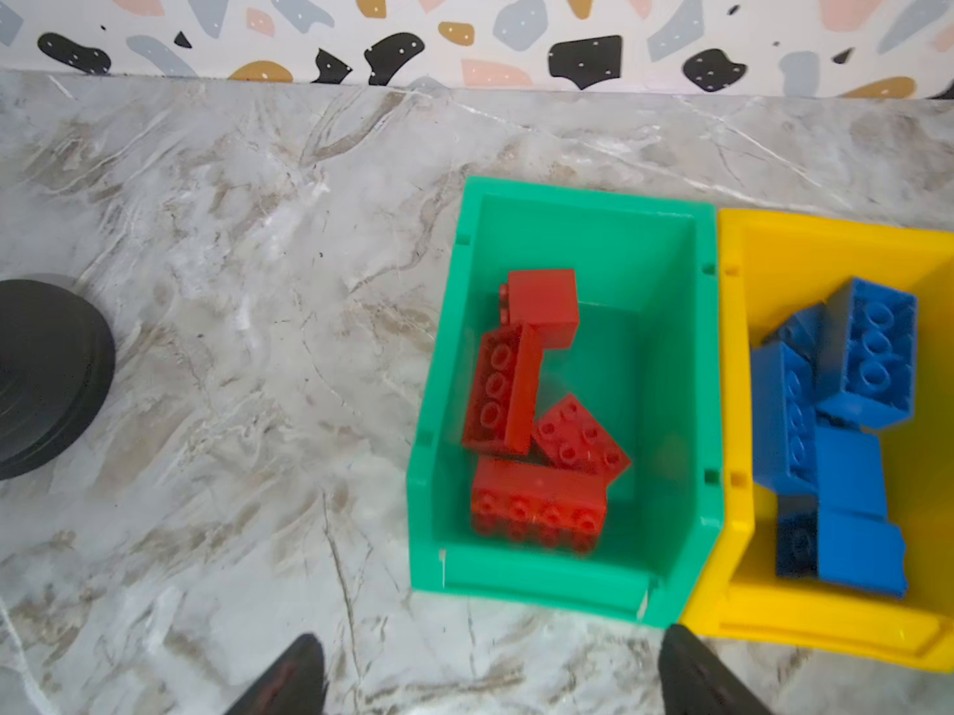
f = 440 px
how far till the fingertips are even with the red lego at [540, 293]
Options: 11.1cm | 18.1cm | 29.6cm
18.1cm
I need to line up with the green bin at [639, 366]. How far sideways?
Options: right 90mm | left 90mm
right 90mm
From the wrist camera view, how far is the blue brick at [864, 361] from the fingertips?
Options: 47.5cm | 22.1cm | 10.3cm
22.1cm
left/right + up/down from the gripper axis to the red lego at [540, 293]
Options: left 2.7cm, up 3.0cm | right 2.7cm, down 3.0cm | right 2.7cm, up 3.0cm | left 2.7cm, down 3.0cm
right 2.7cm, up 3.0cm
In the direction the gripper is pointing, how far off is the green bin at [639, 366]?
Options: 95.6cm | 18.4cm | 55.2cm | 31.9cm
18.4cm
